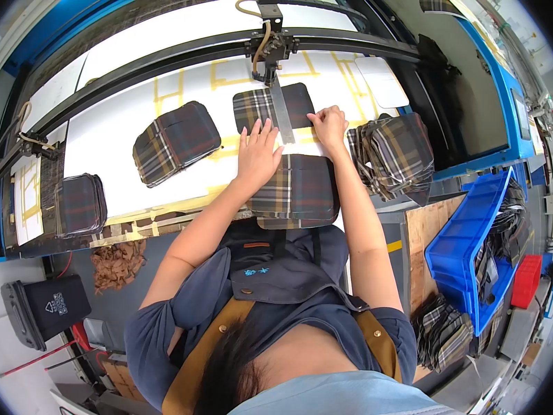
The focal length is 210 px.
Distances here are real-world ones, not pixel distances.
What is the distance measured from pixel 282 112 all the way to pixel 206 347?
19.55 inches

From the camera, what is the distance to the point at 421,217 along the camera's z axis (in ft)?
1.780

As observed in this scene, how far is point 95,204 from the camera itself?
0.378 metres

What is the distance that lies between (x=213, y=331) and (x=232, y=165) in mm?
354

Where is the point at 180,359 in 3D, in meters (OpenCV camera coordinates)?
(-0.095, 0.153, 0.157)

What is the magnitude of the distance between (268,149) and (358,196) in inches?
8.44

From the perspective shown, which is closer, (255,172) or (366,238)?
(366,238)

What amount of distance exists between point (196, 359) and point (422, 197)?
1.998 ft

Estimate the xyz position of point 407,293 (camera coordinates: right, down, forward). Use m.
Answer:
(0.423, 0.276, 0.547)

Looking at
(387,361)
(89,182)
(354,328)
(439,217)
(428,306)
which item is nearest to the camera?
(387,361)

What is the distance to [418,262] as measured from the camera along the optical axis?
53.5cm

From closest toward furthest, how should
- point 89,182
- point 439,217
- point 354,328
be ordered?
1. point 354,328
2. point 89,182
3. point 439,217

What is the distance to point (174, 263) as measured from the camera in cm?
35.2

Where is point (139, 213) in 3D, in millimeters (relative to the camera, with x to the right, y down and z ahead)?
(-326, 15, 433)

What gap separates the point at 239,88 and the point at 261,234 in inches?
15.81

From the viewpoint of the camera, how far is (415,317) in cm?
50.0

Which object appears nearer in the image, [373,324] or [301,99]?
[373,324]

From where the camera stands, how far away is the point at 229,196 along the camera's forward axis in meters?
0.414

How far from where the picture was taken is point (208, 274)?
27.4cm

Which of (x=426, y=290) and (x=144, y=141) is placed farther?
(x=426, y=290)

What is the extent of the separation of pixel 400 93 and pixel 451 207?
0.420 m

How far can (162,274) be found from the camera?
31.8 cm

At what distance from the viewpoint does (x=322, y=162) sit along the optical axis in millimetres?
484
